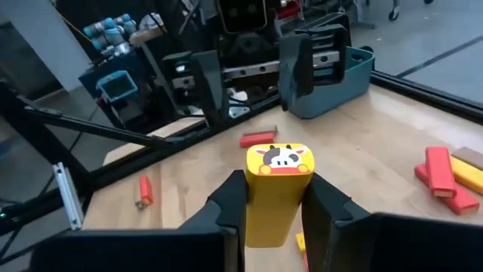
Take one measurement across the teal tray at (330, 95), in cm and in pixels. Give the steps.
Real size: about 19.0 cm
Edges: (309, 118), (372, 53)
Size in the image = sqrt((372 - 309)^2 + (118 - 53)^2) = 91 px
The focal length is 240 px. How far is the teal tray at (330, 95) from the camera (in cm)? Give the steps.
Distance = focal length * real size / size in the image = 240 * 19.0 / 91 = 50.1 cm
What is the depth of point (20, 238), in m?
1.987
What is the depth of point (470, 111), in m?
0.384
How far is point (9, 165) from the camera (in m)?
3.283
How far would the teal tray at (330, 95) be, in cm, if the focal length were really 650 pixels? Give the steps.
Distance = focal length * real size / size in the image = 650 * 19.0 / 91 = 135.7 cm
